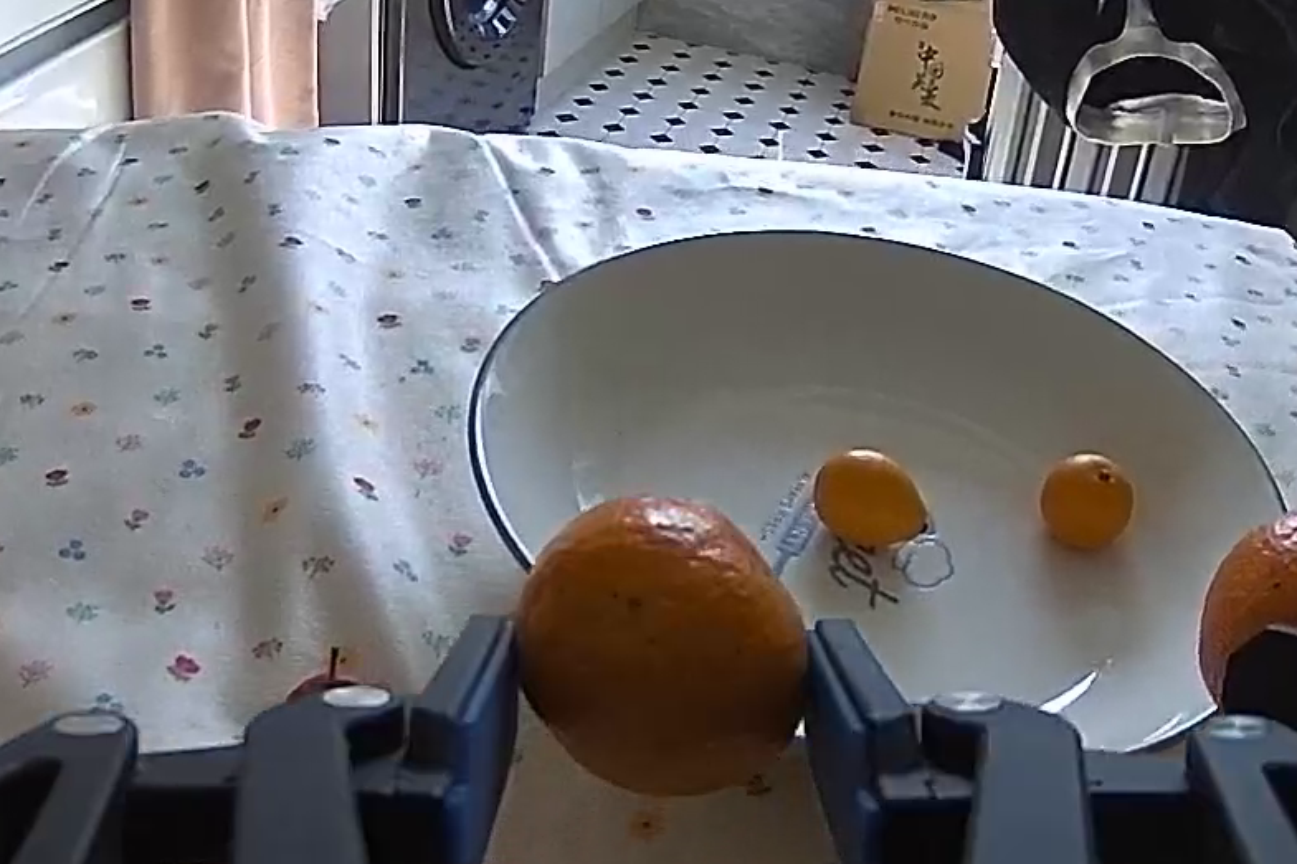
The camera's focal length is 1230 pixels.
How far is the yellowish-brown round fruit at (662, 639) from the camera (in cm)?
14.5
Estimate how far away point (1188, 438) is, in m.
0.32
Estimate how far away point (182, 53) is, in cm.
115.9
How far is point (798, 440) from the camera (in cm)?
33.9
